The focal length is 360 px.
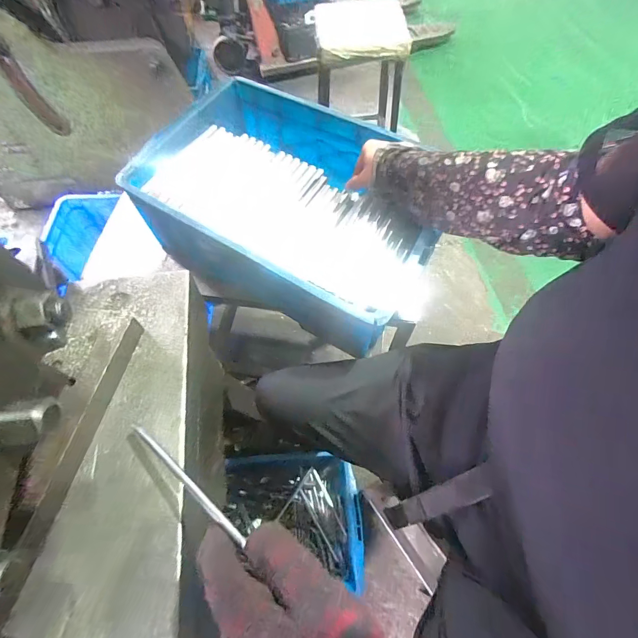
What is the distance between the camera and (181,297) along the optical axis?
0.415 metres

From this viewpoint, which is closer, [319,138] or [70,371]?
[70,371]

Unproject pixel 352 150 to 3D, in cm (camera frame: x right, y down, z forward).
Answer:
(5.9, -29.4, 62.8)

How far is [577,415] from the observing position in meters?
0.230

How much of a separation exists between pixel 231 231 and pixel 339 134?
25.5 centimetres

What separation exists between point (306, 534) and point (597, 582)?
0.840 meters

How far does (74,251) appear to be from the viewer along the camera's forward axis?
1.032m

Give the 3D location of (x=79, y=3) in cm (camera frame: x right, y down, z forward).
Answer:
(-67.5, -88.7, 100.9)

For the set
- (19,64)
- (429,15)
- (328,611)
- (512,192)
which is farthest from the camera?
(429,15)

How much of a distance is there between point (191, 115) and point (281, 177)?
0.184 meters

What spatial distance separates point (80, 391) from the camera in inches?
12.95

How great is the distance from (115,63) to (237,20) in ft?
2.867

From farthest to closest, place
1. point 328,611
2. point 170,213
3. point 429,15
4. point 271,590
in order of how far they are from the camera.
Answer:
point 429,15 → point 170,213 → point 271,590 → point 328,611

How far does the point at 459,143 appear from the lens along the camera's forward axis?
211.4 cm

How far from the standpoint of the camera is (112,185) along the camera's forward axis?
146.1cm

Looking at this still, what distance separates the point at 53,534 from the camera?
29.2cm

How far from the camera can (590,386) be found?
0.743ft

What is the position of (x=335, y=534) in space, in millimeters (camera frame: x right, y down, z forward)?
(42, 549, 914)

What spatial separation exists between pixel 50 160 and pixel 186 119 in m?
1.096

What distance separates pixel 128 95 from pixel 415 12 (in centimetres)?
188.4

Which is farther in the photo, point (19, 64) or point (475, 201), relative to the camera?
point (19, 64)

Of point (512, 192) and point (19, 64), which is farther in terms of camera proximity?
point (19, 64)

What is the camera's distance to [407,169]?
0.452m
